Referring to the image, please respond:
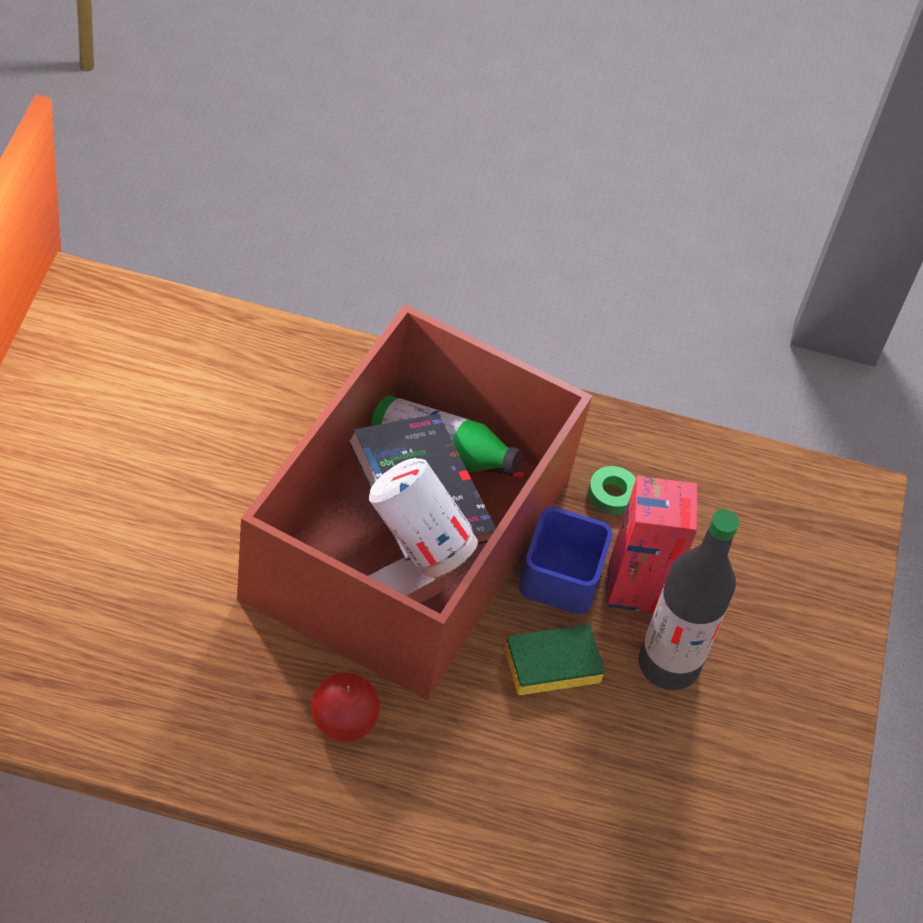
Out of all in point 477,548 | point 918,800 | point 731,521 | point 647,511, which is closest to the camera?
point 731,521

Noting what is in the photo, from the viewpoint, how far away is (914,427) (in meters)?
3.622

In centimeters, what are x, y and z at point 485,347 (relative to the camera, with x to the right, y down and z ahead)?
(3.0, -13.9, 241.5)

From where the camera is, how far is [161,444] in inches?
97.69

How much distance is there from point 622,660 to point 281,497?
454 millimetres

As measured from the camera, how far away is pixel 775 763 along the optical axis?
231.5 centimetres

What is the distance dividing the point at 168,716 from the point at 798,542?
0.822 meters

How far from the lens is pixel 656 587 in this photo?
7.785ft

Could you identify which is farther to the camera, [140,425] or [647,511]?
[140,425]

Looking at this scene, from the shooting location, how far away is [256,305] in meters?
2.633

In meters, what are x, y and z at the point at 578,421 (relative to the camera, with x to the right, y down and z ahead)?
(0.140, -0.048, 2.380)

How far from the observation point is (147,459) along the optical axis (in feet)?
8.089

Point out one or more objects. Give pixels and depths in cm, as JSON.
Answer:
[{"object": "jar", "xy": [424, 517], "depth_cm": 221.7}, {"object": "bin", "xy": [565, 560], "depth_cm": 244.6}]

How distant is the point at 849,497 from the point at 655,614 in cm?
40.8

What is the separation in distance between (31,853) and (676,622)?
1.183 m

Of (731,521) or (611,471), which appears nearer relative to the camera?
(731,521)

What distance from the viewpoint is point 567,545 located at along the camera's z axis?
2.460 meters

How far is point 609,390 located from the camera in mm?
3588
